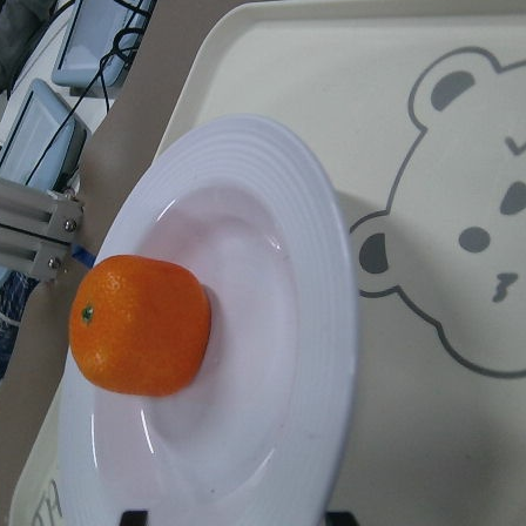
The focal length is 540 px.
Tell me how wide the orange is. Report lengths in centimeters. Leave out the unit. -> 6.4
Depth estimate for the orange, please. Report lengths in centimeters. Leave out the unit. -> 23.1
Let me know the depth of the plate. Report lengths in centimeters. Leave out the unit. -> 21.9
